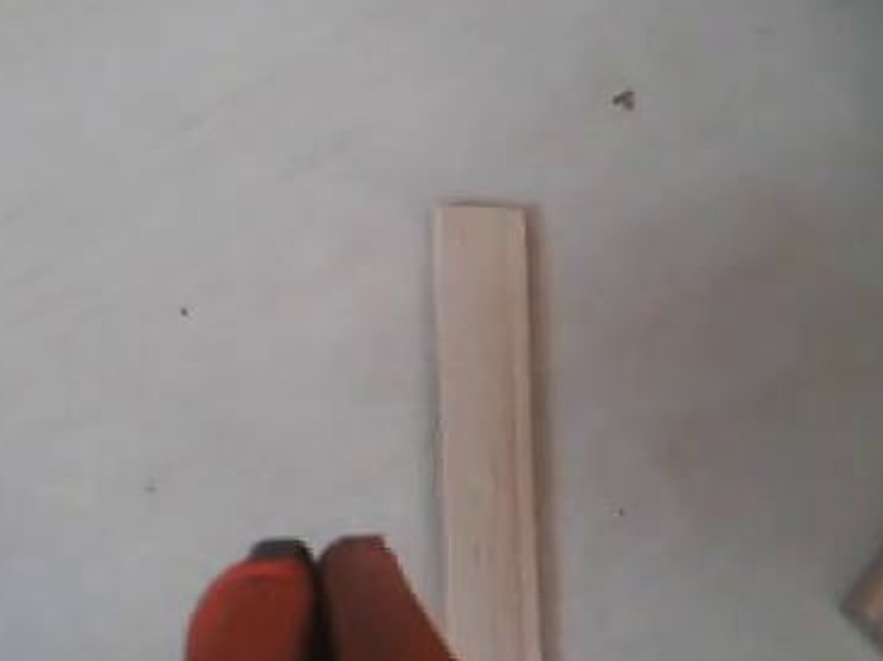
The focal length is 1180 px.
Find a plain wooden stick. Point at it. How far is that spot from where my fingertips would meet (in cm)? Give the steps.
Where the fingertips would meet: pixel (326, 625), depth: about 12.0 cm
Plain wooden stick: pixel (476, 242), depth: about 22.7 cm
Ahead = object depth - fingertip depth = 22.7 - 12.0 = 10.7 cm
Right of the fingertips: about 3.0 cm
Down from the fingertips: about -4.5 cm
Straight-line distance = sqrt(ahead^2 + right^2 + down^2) = sqrt(10.7^2 + 3.0^2 + (-4.5)^2) = 12.0 cm
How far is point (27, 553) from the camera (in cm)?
20.1
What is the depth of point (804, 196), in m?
0.24
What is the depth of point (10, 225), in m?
0.21
